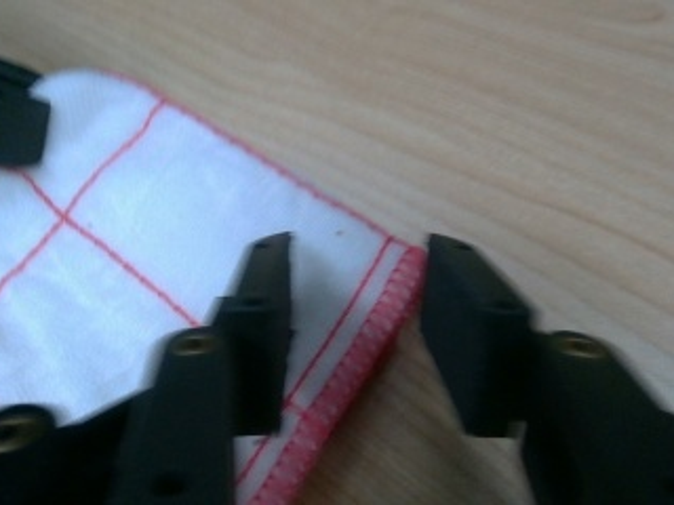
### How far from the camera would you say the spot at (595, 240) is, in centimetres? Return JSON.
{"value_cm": 13}

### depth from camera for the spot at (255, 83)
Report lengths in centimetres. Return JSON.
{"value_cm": 17}

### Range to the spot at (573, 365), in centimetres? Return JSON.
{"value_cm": 7}

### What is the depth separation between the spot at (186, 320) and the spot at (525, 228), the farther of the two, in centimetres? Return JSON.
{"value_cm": 3}

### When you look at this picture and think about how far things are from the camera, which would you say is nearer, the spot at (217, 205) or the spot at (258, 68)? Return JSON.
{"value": "spot at (217, 205)"}

